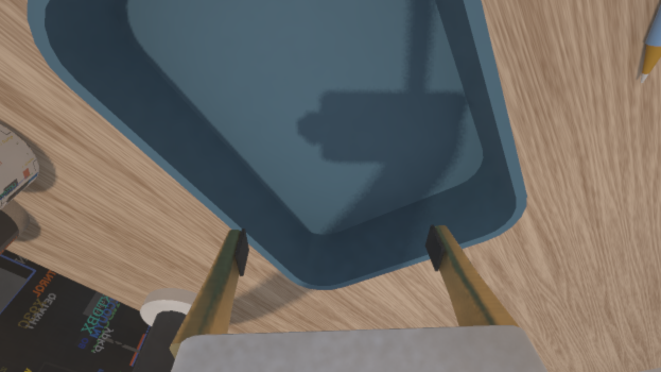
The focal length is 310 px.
Along the viewing direction, how far away is the bin near x=305, y=116? (Unit: m) Number only. Answer: 0.249
Who is nearer to the camera, the surface at x=397, y=294 or the surface at x=633, y=37? Answer: surface at x=633, y=37
distance camera the surface at x=242, y=218
(Unit: m) Number only. Answer: 0.245
Between the surface at x=242, y=218 and the bin near x=305, y=116, what's the distance? (Unit: m) Number only. Answer: 0.094
Does the surface at x=248, y=269 or the surface at x=564, y=44 sit farther from the camera? Answer: surface at x=248, y=269
In this photo, does the surface at x=525, y=2 lie less than 0.12 metres from the point the shot was taken from? Answer: no
How far is the surface at x=449, y=90 from where the picture was taken? (Unit: m) Number only. Answer: 0.237
Estimate, in the real 3D scene, the distance from the surface at x=449, y=90 to the surface at x=248, y=269. (Unit: m) Number only. Answer: 0.295
